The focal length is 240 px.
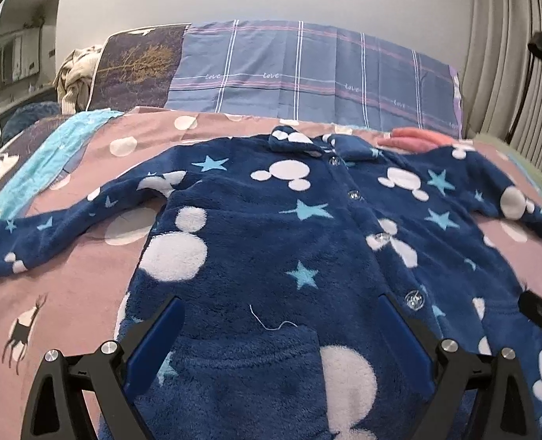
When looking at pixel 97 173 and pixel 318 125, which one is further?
pixel 318 125

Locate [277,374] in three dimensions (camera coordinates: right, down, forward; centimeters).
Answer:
(0.3, 8.5, 11.3)

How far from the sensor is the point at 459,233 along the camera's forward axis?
245 mm

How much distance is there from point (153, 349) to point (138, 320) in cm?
7.8

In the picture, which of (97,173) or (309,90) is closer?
(97,173)

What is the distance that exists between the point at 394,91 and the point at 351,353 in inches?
45.41

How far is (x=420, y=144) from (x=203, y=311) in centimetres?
51.1

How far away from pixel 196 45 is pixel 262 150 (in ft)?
2.945

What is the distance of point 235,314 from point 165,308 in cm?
6.4

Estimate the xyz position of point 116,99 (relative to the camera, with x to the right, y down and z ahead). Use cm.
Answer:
(-71.1, -55.5, 83.4)

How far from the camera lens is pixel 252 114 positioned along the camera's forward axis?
0.865m

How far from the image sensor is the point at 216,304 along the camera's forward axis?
0.156 metres

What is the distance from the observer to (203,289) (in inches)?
6.50

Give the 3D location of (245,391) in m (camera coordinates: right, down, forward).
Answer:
(-0.015, 0.092, 0.105)

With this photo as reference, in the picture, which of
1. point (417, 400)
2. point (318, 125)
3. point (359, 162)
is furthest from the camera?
point (318, 125)

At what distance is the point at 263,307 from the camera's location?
15.5 cm

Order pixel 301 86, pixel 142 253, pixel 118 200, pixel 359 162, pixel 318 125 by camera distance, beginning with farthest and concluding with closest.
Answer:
1. pixel 301 86
2. pixel 318 125
3. pixel 359 162
4. pixel 118 200
5. pixel 142 253

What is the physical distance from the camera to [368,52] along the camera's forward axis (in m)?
0.867

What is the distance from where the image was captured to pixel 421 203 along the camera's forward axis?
305mm

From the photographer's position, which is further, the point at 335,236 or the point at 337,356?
the point at 335,236

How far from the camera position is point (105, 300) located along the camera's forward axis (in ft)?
0.551

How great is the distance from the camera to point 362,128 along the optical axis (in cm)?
81.6

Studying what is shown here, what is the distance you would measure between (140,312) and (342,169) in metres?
0.300
